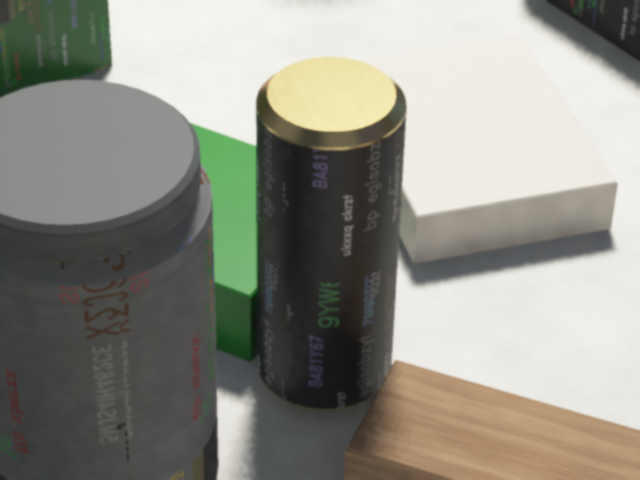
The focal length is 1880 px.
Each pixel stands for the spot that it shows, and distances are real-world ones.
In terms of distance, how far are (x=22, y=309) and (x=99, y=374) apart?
0.114ft

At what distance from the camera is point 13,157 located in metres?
0.593

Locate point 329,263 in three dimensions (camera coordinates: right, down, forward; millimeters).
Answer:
(3, 8, 671)

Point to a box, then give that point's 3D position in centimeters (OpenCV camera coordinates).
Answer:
(491, 153), at (7.4, -3.7, 80.8)

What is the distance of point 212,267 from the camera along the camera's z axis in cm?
62.5

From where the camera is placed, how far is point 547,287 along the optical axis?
0.782 metres

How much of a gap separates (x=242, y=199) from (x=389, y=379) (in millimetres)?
114

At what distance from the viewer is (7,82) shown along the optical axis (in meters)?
0.870

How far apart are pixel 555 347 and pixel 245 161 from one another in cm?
15.0

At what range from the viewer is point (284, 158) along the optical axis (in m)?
0.647

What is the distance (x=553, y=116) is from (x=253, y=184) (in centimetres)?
14.6

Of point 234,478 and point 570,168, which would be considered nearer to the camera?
point 234,478

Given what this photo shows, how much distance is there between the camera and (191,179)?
1.934 ft

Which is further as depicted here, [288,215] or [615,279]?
[615,279]

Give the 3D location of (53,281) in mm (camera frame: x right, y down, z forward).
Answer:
(-82, 13, 577)

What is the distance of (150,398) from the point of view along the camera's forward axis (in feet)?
2.027

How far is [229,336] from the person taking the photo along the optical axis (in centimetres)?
74.0

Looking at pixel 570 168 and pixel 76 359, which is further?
pixel 570 168
